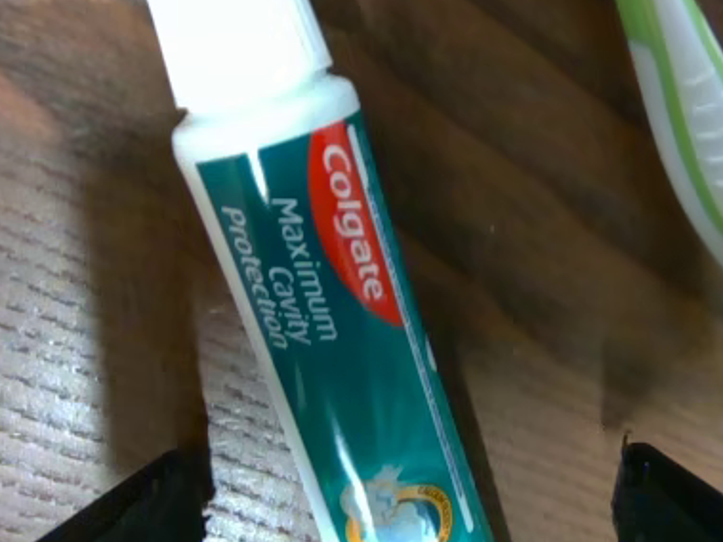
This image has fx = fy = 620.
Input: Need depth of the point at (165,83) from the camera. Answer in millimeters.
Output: 84 mm or so.
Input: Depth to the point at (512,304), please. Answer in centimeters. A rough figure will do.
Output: About 10 cm from the camera.
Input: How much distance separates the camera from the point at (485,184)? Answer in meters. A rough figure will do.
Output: Around 0.09 m.
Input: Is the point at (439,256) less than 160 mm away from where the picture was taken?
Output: yes
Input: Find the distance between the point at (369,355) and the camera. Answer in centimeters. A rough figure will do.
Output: Its depth is about 8 cm.
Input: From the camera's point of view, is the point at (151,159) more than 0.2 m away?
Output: no
